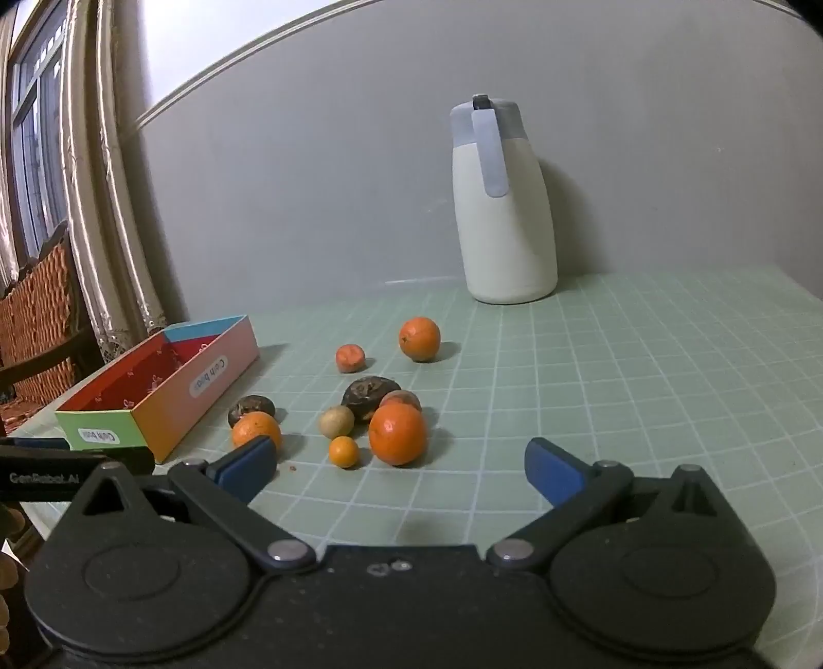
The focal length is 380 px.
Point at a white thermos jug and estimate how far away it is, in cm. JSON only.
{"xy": [498, 156], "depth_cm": 36.8}
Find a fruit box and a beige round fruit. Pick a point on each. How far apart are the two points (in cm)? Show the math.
Fruit box: pixel (158, 389), depth ≈ 29.9 cm
Beige round fruit: pixel (335, 421), depth ≈ 27.5 cm
Gap in the image plane ≈ 17.5 cm
Depth gap = 29.9 - 27.5 = 2.4 cm
Distance = sqrt(gap in the image plane^2 + depth gap^2) = sqrt(17.5^2 + 2.4^2) = 17.7 cm
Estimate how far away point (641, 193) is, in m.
0.47
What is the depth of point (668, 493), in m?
0.07
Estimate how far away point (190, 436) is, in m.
0.33
